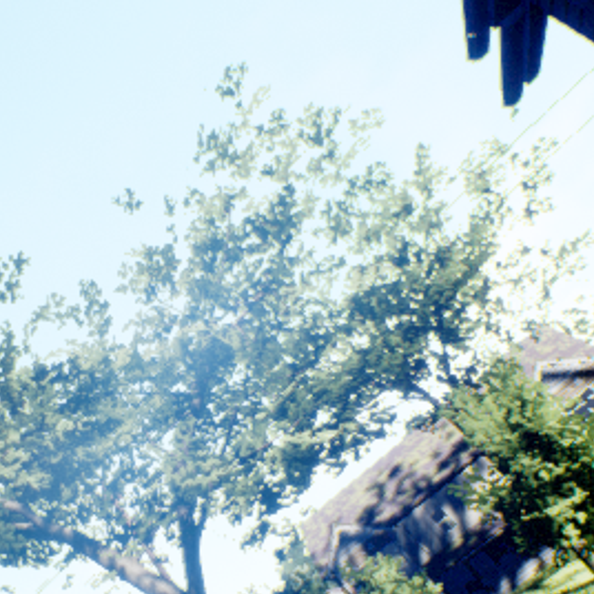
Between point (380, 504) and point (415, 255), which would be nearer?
point (415, 255)

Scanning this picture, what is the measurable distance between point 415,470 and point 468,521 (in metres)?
4.86

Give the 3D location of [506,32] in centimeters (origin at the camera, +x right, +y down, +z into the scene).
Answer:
(199, -261, 844)

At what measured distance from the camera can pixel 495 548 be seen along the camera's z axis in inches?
1717

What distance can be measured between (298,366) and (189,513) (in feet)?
10.8

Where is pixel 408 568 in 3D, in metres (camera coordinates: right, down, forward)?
(6.51, 16.47, 43.24)

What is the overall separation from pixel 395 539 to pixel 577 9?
41522mm

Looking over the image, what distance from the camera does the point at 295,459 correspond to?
11.5 meters

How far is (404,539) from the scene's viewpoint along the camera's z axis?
1768 inches

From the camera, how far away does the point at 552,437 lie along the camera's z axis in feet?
56.7

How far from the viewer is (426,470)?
47.1 metres

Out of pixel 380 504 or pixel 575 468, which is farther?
pixel 380 504

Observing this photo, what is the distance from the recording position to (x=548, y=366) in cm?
4509

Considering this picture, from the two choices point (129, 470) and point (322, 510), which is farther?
point (322, 510)

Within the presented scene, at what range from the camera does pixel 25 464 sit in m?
11.3

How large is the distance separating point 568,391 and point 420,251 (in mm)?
17791

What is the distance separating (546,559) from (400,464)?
1052cm

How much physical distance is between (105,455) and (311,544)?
3602 cm

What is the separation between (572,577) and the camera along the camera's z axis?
35.1 m

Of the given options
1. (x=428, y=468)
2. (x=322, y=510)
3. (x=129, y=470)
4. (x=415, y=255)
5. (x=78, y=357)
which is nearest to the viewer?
(x=78, y=357)

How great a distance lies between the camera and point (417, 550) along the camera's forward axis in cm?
4451

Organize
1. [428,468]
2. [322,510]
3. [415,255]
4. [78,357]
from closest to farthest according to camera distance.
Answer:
1. [78,357]
2. [415,255]
3. [428,468]
4. [322,510]

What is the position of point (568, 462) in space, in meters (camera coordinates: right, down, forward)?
(5.70, 3.73, 16.79)
